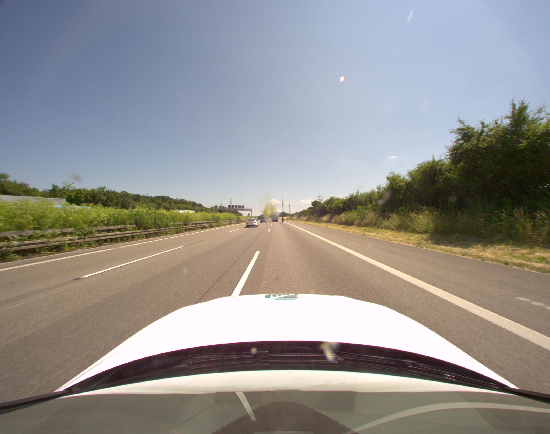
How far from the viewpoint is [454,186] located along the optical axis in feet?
45.9

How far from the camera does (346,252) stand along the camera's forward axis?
859 centimetres

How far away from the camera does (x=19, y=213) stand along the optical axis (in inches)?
325

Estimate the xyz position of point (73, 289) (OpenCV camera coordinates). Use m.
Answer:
(-4.68, 1.65, 4.68)

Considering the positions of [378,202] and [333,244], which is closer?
[333,244]

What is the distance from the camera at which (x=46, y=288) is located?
4.76 metres

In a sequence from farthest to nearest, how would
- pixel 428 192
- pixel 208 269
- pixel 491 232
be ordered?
pixel 428 192 → pixel 491 232 → pixel 208 269

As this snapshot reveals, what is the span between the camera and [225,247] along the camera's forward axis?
10.8 m

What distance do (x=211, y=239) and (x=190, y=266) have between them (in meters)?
9.32

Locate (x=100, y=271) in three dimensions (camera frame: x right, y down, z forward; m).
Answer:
(-5.50, 1.69, 6.34)

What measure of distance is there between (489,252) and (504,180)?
18.3ft

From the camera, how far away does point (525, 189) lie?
431 inches

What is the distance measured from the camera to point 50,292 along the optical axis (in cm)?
451

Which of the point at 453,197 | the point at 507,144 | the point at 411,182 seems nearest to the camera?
the point at 507,144

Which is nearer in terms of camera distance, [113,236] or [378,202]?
[113,236]

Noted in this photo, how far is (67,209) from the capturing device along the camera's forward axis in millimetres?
10386

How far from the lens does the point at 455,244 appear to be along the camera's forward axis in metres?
10.5

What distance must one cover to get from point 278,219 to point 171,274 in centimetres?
6743

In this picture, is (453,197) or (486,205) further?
(453,197)

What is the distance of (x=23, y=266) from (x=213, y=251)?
652 centimetres

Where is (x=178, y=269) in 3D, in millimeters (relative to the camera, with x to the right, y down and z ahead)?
(-3072, 1621, 6330)

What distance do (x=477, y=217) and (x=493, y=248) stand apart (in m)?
3.43

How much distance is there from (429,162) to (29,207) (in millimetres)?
25228
